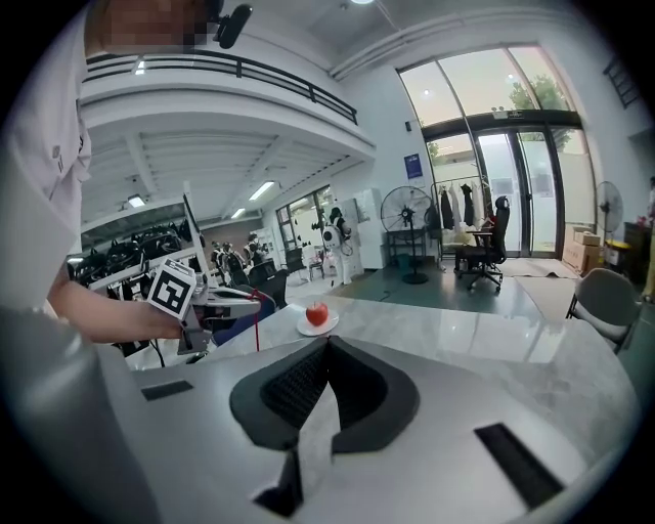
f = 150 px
Where in the image do you see an apple, and how far from the camera (in meters)?

[317, 312], 0.51m

Where along the depth axis is pixel [415, 133], counting from the camera, in meters?

Around 2.24m.

